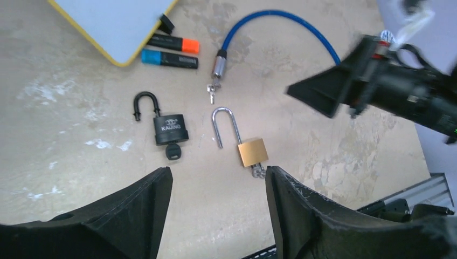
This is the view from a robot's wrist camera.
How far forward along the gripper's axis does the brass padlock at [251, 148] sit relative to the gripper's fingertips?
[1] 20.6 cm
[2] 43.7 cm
1
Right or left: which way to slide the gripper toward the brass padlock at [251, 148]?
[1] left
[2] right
2
